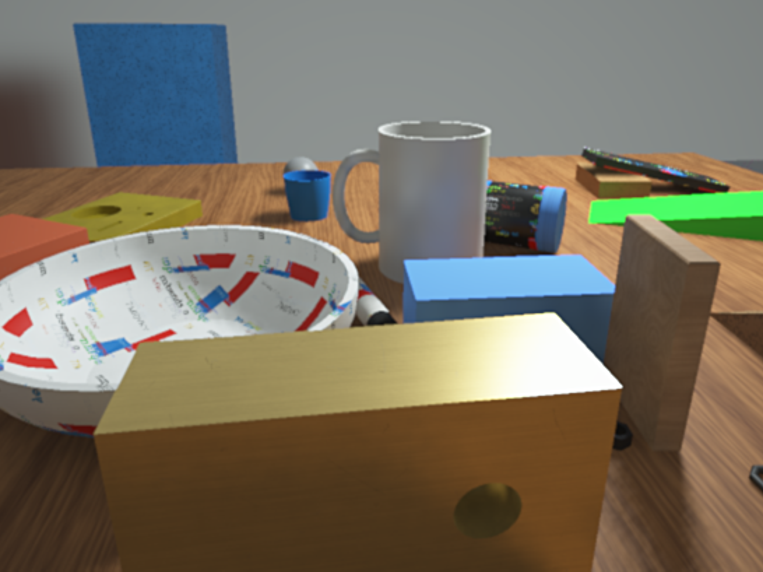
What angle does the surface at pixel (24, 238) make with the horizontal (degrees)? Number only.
0
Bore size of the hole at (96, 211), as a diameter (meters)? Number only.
0.045
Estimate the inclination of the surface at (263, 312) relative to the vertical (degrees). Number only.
64
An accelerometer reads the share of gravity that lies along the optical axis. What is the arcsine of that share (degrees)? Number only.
25
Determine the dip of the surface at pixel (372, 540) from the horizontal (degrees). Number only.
90
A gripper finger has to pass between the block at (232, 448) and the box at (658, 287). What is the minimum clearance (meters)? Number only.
0.066
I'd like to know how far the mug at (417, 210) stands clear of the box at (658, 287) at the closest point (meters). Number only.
0.138
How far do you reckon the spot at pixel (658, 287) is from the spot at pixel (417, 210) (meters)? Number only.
0.192
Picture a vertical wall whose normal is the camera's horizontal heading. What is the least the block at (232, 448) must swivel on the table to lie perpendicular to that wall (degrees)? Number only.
82
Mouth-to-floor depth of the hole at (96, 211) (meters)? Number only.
0.009
